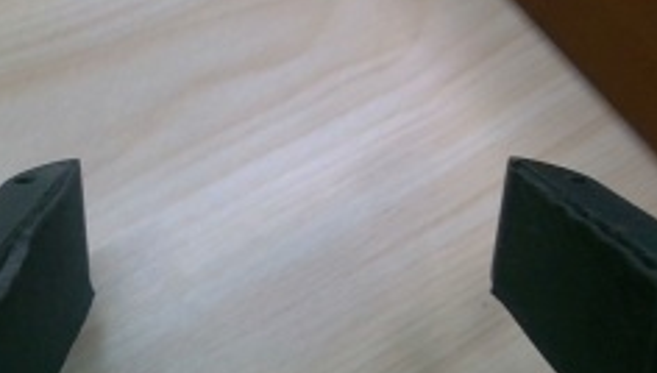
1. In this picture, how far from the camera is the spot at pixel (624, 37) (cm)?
Roughly 15 cm
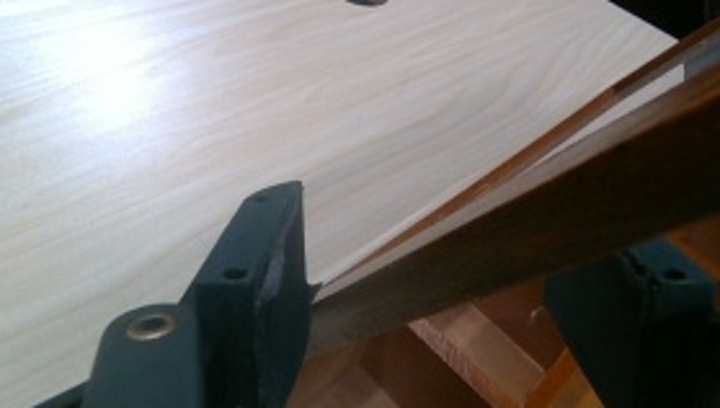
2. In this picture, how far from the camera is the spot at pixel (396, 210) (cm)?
Roughly 30 cm
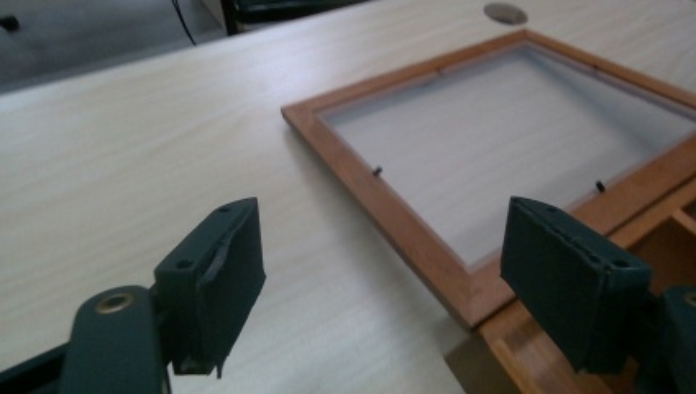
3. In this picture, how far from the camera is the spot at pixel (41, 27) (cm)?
Roughly 142 cm
